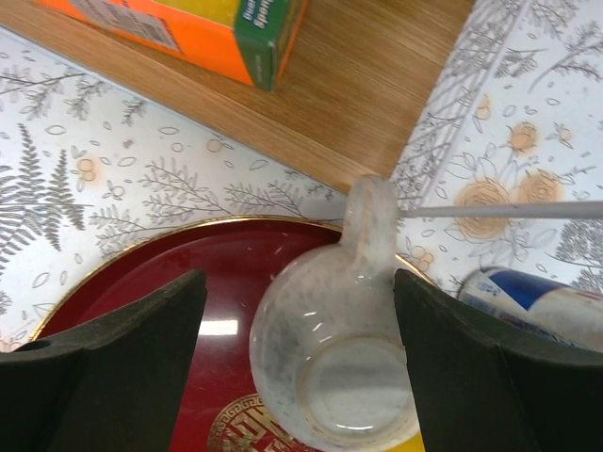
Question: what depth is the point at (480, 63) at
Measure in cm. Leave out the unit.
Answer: 23.8

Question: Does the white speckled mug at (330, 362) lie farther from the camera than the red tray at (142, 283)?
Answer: No

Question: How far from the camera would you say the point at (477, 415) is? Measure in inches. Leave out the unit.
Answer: 3.0

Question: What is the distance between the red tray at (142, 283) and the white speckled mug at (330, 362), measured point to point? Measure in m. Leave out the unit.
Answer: 0.138

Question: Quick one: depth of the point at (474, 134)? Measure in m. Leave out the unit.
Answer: 0.241

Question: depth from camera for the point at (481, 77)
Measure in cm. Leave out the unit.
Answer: 23.9

